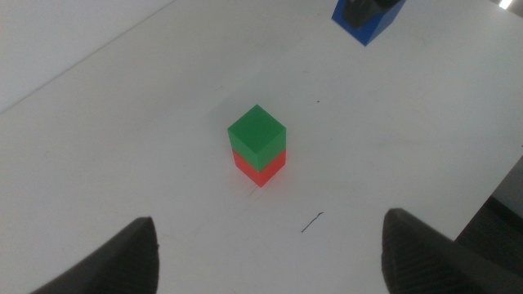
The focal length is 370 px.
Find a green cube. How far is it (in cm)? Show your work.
Pixel: (257, 131)
Edges: (240, 118), (275, 156)
Size in pixels = sqrt((275 - 240)**2 + (156 - 118)**2) = 52 px
Actual size ~ 6.4 cm
Depth = focal length * actual size / size in pixels = 370 * 6.4 / 52 = 45.5 cm
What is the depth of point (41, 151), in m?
0.567
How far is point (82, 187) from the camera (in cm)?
53.0
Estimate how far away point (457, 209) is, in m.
0.477
